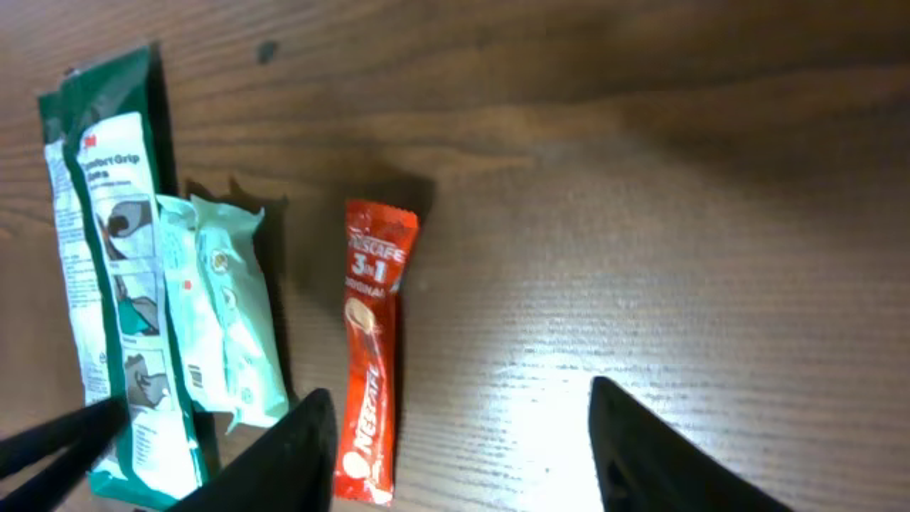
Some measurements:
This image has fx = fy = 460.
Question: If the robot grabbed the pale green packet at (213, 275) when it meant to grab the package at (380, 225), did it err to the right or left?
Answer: Left.

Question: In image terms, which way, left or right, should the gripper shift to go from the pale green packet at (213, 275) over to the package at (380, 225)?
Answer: Right.

